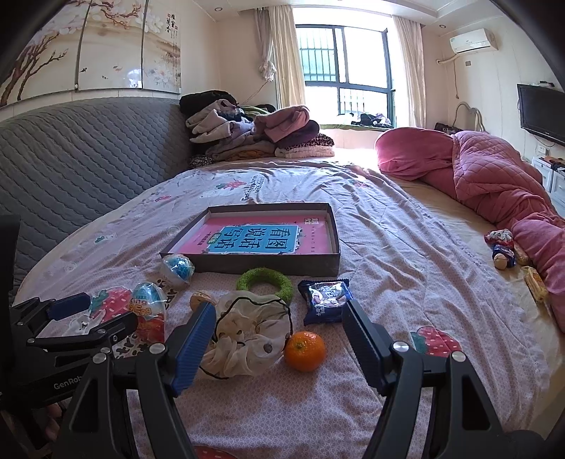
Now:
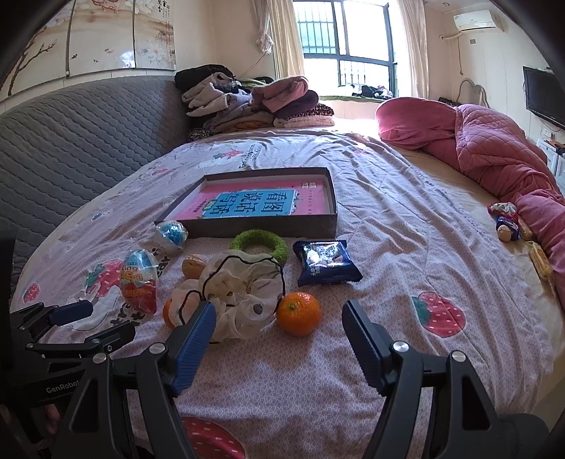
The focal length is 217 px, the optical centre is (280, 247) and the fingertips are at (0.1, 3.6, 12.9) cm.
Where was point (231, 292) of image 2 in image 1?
[241, 330]
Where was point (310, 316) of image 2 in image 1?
[316, 354]
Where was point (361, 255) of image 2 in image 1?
[362, 293]
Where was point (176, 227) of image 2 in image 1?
[184, 262]
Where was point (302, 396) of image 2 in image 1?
[309, 426]
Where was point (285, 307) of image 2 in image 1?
[293, 345]
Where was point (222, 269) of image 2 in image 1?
[232, 310]
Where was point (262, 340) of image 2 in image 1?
[270, 376]
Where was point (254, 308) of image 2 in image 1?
[264, 348]
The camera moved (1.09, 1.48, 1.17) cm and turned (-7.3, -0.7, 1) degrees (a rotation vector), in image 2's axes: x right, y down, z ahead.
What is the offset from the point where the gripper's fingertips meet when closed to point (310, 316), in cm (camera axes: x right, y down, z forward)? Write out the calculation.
Same point in image 1: (316, 354)
Lens distortion: too large to triangulate
Depth by eye ≈ 17.7 cm
Right of the camera ≈ 2.6 cm
Down from the camera ≈ 5.9 cm
Offset = (right, down, depth) - fingertips = (2.6, 5.9, 17.7) - (0.1, 3.6, 12.9) = (2.5, 2.3, 4.8) cm
Would the fingertips close on that exact spot? no
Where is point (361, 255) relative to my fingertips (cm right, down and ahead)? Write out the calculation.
Same point in image 1: (362, 293)
Lens distortion: small
With the camera's turn undone = (362, 293) rotated by (7.3, 0.7, -1) degrees = (364, 263)
Parallax in y = 263 - 255 = 8 px, too small to triangulate
Depth by eye ≈ 25.8 cm
Right of the camera ≈ 10.1 cm
Down from the camera ≈ 1.0 cm
Offset = (right, down, depth) - fingertips = (10.1, 1.0, 25.8) - (0.1, 3.6, 12.9) = (10.0, -2.6, 12.9) cm
Would the fingertips close on that exact spot? no
